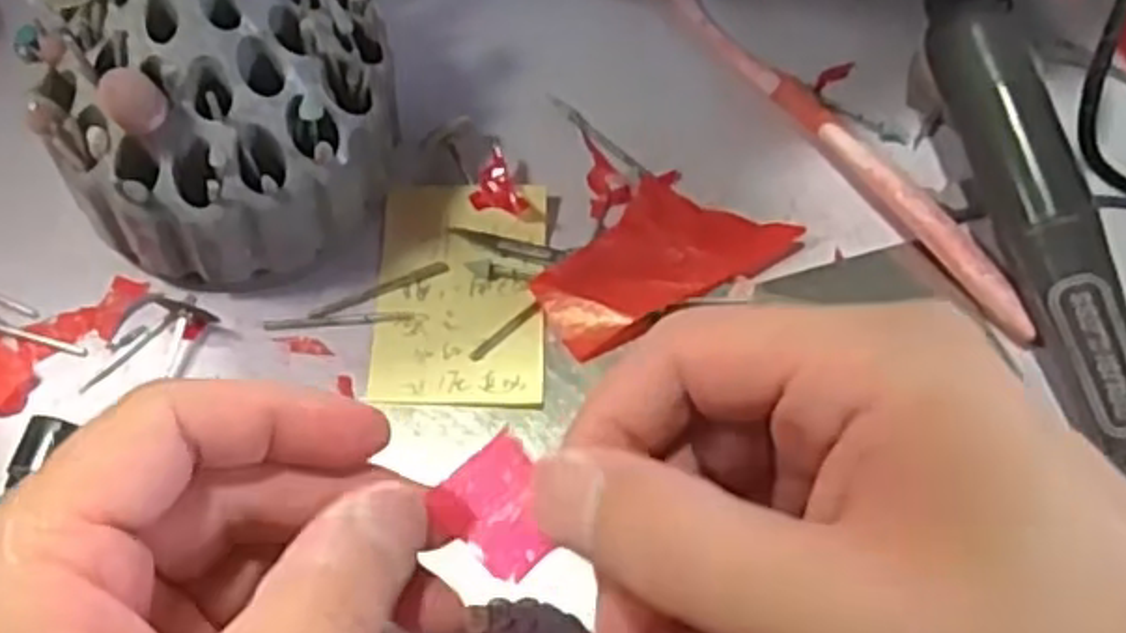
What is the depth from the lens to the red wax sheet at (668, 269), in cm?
32.5
